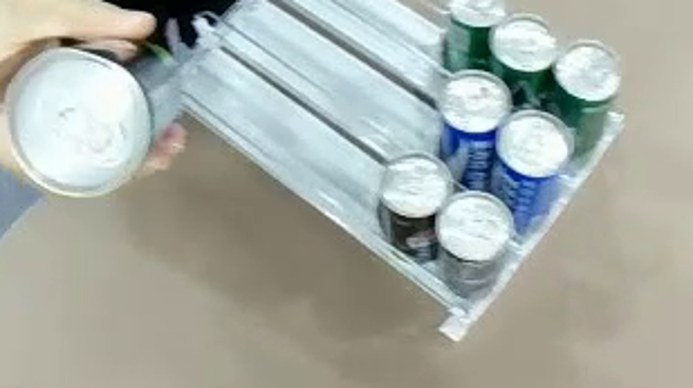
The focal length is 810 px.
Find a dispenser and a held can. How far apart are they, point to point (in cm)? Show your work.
Dispenser: pixel (308, 61), depth ≈ 77.0 cm
Held can: pixel (79, 117), depth ≈ 28.3 cm
Offset in the image plane ≈ 14.0 cm
Depth offset = 77.0 − 28.3 = 48.7 cm
Distance = √(offset in the image plane² + depth offset²) = √(14.0² + 48.7²) = 50.7 cm
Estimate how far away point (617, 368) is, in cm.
61.0
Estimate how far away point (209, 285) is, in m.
0.706
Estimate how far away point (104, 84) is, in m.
0.280
